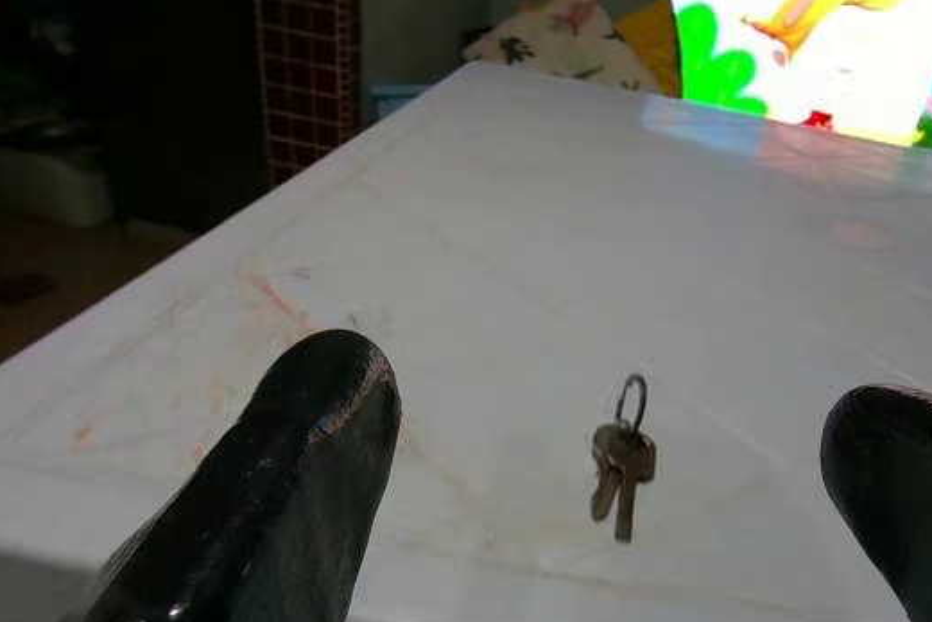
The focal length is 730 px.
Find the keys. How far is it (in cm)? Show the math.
Position in the image: (619, 457)
Endpoints: (591, 456), (654, 458)
Apparent size = √((654 - 591)² + (458 - 456)²) = 63 px
Actual size ≈ 2.5 cm
Distance = focal length · actual size / apparent size = 730 · 2.5 / 63 = 29.0 cm
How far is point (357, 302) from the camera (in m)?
0.356
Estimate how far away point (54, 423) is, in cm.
25.5
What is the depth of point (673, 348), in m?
0.361
